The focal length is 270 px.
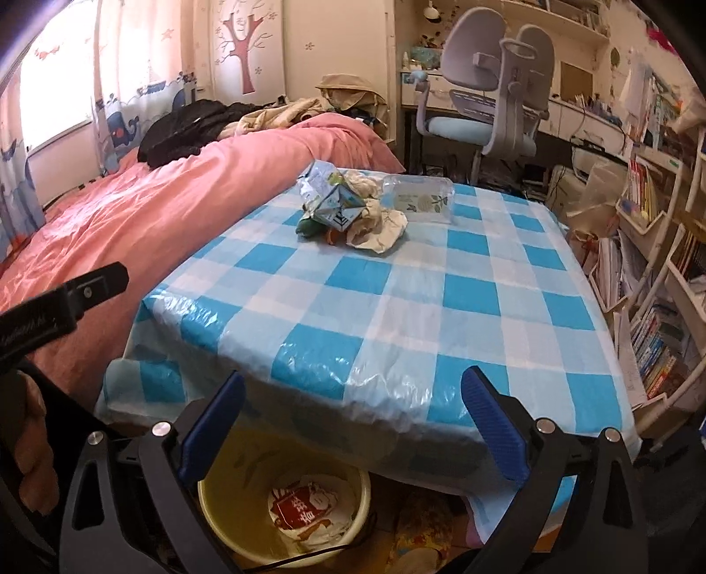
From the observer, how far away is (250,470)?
0.37 m

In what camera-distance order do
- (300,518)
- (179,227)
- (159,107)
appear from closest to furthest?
(179,227), (300,518), (159,107)

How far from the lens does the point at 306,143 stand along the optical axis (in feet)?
1.99

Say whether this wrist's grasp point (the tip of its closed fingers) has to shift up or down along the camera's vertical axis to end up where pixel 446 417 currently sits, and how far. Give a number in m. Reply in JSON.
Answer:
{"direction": "down", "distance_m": 0.039}

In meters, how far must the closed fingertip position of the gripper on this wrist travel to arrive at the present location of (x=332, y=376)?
0.05

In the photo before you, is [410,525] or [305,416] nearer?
[305,416]

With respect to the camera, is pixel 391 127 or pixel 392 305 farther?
pixel 391 127

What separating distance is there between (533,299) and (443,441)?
0.17m

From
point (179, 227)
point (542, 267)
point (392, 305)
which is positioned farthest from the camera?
point (179, 227)

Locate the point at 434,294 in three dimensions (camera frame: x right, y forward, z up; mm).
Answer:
(76, 243, 2)

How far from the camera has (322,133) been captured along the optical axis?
682 millimetres

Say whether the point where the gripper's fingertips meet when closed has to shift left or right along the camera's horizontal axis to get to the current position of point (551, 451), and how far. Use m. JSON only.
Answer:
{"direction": "right", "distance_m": 0.055}

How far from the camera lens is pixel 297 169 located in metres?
0.52

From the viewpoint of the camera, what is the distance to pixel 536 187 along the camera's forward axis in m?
1.24

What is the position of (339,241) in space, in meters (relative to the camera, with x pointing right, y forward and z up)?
(-0.016, 0.319, 0.066)

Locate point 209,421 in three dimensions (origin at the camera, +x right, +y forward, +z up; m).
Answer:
(-0.048, 0.075, -0.041)

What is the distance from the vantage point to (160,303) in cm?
23.4

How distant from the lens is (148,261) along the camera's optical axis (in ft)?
0.90

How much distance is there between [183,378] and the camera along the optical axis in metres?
0.28

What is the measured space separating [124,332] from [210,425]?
0.28 m

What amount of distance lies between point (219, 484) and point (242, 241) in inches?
13.29

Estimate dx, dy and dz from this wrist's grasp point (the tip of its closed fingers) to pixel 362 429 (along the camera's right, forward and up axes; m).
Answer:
(0.006, 0.045, -0.056)

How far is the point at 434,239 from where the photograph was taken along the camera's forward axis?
1.065 ft

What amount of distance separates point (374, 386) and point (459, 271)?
0.540ft

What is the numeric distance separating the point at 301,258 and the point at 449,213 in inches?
8.45

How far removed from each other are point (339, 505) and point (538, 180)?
1839 millimetres

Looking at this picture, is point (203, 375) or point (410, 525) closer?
point (203, 375)
